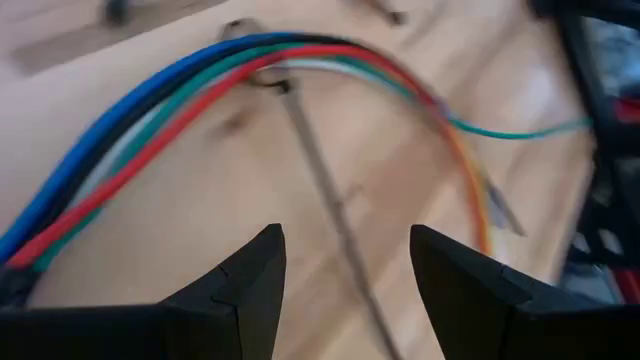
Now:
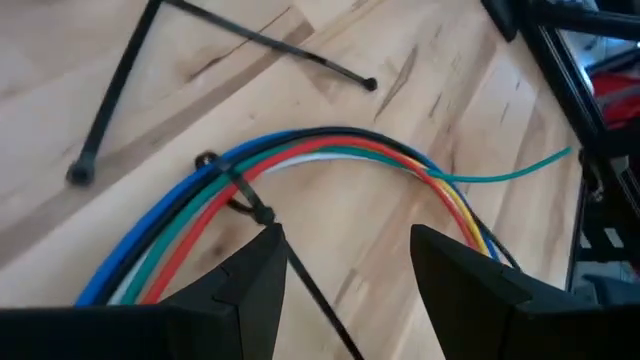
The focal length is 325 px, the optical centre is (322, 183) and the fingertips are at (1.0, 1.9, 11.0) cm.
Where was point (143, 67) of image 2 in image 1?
out of view
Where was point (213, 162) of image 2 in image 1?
[241, 38]
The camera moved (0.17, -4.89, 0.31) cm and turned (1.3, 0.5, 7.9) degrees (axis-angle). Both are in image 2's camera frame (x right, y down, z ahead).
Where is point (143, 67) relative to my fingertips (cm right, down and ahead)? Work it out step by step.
Match in image 1: out of view, so can't triangulate
Estimated depth ≈ 14.3 cm
Right of the camera ≈ -8.0 cm
Down from the camera ≈ -5.2 cm
Offset = (right, down, depth) − fingertips = (-8.0, -5.2, 14.3) − (1.0, 1.9, 11.0) = (-9.0, -7.1, 3.3) cm
Would closing now pinch that exact spot? no
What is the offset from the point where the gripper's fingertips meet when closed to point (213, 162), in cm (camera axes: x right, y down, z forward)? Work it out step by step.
Match in image 1: (241, 38)
Lens distortion: small
Corrected for the turn = (241, 38) rotated by (-1.3, -0.5, -7.9) degrees = (220, 59)
Disparity in y = 59 − 162 = -103 px
Pixels from centre = 59 − 183 = -124 px
Depth = (focal length × move down − pixels from centre × move ahead) ÷ disparity = (325 × (-4.89) − (-124) × 0.31) ÷ (-103) = (-1589.25 − (-38.44)) ÷ (-103) = -1550.81 ÷ (-103) = 15.1 cm
Right of the camera = (x − centre x) × depth ÷ focal length = (213 − 322) × 15.1 ÷ 325 = -5.1 cm
Down from the camera = (y − centre y) × depth ÷ focal length = (162 − 183) × 15.1 ÷ 325 = -1.0 cm
Offset = (right, down, depth) − fingertips = (-5.1, -1.0, 15.1) − (1.0, 1.9, 11.0) = (-6.1, -2.9, 4.1) cm
Would closing now pinch that exact spot? no
